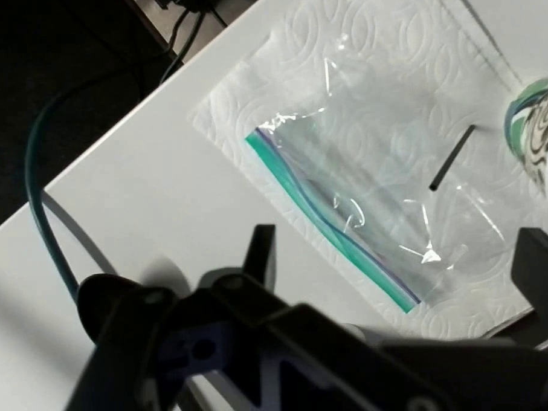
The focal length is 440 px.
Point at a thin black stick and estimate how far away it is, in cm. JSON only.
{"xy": [469, 130], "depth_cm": 29.1}
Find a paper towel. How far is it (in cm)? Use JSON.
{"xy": [400, 16], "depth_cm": 28.1}
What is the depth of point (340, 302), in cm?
36.5
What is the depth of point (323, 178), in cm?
32.5
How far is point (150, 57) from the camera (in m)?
1.201
